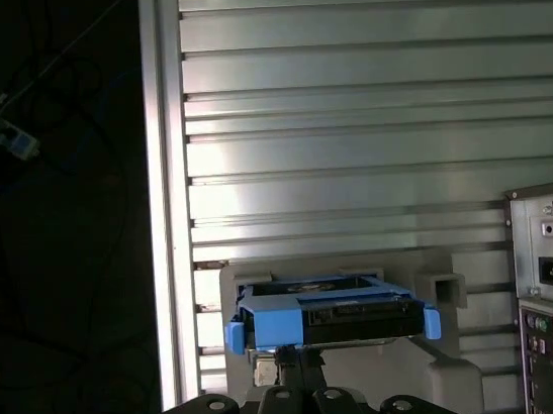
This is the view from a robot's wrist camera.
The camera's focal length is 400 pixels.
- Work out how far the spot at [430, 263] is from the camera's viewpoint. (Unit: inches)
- 14.7 in.
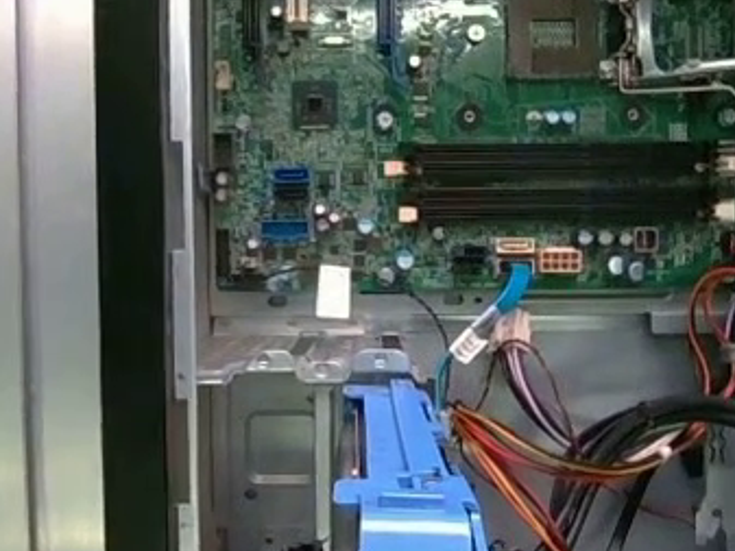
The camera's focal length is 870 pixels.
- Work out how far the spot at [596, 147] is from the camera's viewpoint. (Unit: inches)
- 15.7 in.
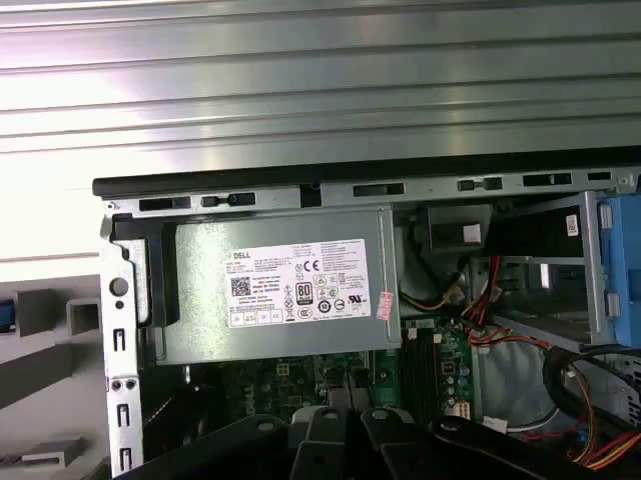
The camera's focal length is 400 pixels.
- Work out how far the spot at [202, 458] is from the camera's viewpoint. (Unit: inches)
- 3.6 in.
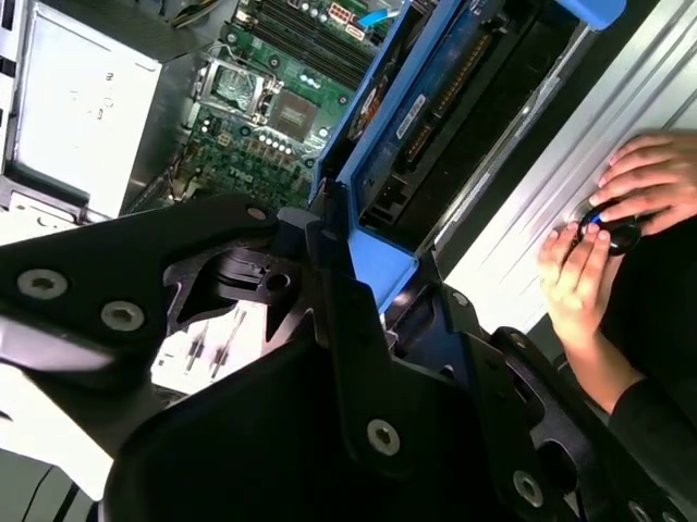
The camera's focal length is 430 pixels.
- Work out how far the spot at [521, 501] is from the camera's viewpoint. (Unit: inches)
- 2.7 in.
